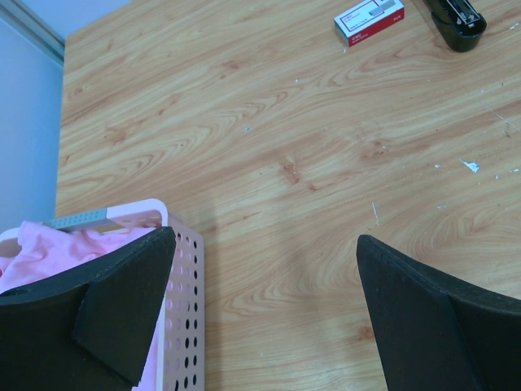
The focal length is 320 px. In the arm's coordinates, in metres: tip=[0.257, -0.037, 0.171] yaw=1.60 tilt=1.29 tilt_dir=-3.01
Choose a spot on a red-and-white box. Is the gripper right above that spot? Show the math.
Red-and-white box: pixel (368, 18)
Going straight down, the gripper lands at: (322, 284)
Error right in the image ~ 0.071 m
Error up in the image ~ 0.287 m
Image right, in the arm's axes = (cos(yaw), sin(yaw)) = (cos(1.60), sin(1.60)) = (-0.029, 1.000)
Image up, in the arm's axes = (-sin(yaw), cos(yaw)) = (-1.000, -0.029)
Move = error right * image right + error up * image up = 0.071 * (-0.029, 1.000) + 0.287 * (-1.000, -0.029) = (-0.289, 0.063) m
Goal = tip + move = (0.257, -0.037) + (-0.289, 0.063) = (-0.032, 0.026) m
Distance to move = sqrt((-0.289)**2 + 0.063**2) = 0.296 m
Lined up (within 0.02 m)? 0.296 >= 0.02, so no
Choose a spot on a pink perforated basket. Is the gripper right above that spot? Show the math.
Pink perforated basket: pixel (180, 368)
Going straight down, the gripper lands at: (322, 284)
Error right in the image ~ -0.106 m
Error up in the image ~ -0.069 m
Image right, in the arm's axes = (cos(yaw), sin(yaw)) = (cos(1.60), sin(1.60)) = (-0.029, 1.000)
Image up, in the arm's axes = (-sin(yaw), cos(yaw)) = (-1.000, -0.029)
Move = error right * image right + error up * image up = -0.106 * (-0.029, 1.000) + (-0.069) * (-1.000, -0.029) = (0.072, -0.104) m
Goal = tip + move = (0.257, -0.037) + (0.072, -0.104) = (0.329, -0.141) m
Distance to move = sqrt(0.072**2 + (-0.104)**2) = 0.126 m
Lined up (within 0.02 m)? 0.126 >= 0.02, so no
